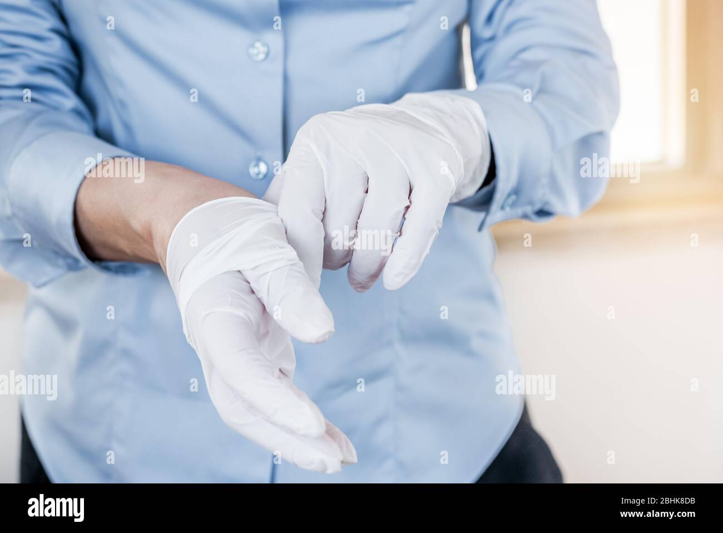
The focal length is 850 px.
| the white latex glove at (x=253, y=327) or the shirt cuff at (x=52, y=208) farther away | shirt cuff |
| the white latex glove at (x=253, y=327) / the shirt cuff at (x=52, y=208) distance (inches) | 8 |
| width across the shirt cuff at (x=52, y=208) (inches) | 4 |
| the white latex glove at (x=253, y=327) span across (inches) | 3 |
